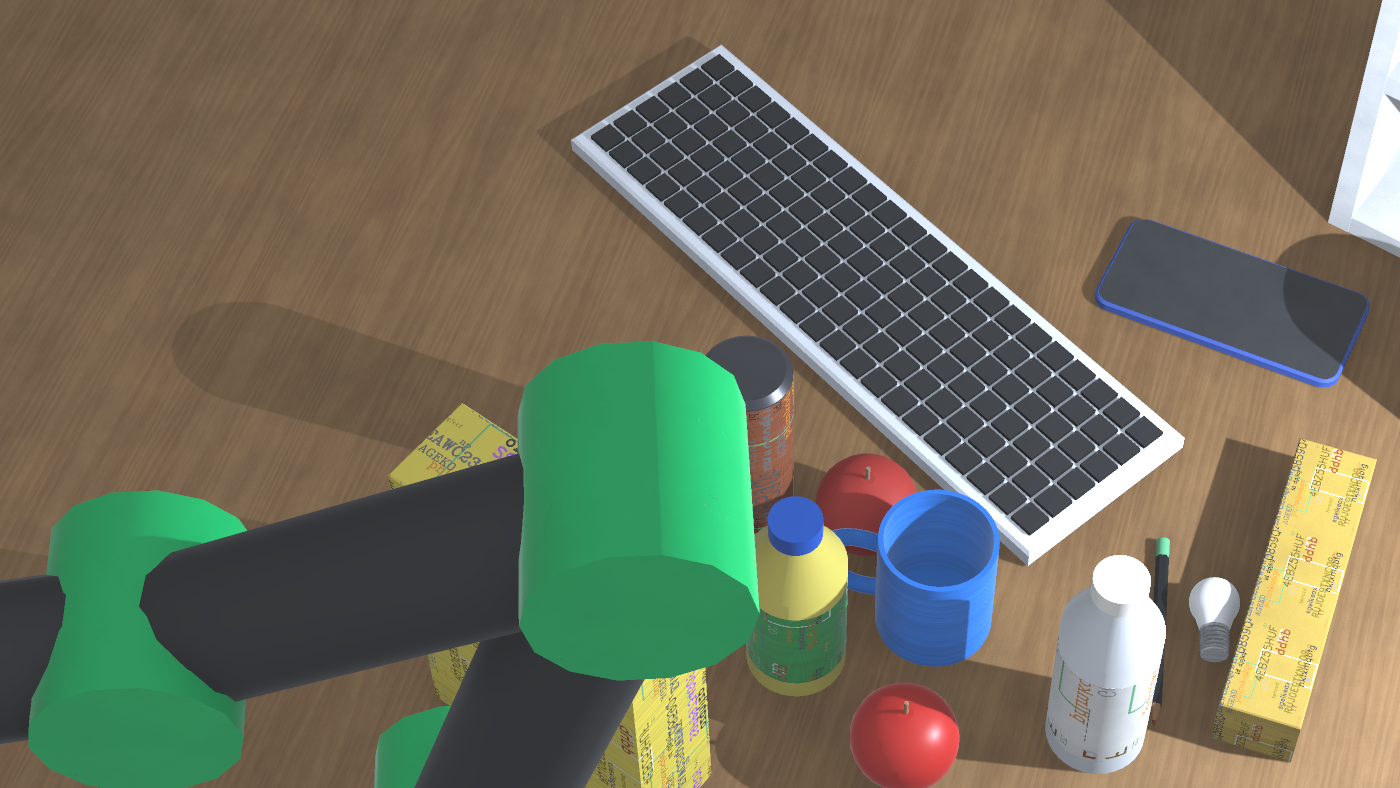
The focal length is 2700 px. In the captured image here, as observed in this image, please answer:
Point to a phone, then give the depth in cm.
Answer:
(1233, 302), 169.3 cm

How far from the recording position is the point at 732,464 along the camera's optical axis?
3.471ft

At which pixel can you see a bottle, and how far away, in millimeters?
[799,601], 1466 millimeters

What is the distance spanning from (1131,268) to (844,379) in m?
0.205

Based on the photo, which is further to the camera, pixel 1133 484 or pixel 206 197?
pixel 206 197

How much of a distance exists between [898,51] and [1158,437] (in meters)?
0.364

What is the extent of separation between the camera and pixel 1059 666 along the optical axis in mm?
1455

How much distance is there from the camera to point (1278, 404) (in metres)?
1.656

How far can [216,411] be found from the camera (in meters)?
1.678

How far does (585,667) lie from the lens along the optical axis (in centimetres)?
107.2

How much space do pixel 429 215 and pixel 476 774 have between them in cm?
64.9

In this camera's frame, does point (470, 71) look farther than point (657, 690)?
Yes

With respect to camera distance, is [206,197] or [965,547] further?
[206,197]

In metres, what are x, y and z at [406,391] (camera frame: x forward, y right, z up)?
(1.682, -0.183, 0.002)

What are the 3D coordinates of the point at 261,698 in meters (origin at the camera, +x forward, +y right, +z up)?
(1.556, -0.253, -0.176)

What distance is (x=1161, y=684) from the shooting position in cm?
153.7

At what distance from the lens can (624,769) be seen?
56.42 inches

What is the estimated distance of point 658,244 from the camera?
1746mm

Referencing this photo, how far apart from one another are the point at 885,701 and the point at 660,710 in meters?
0.147
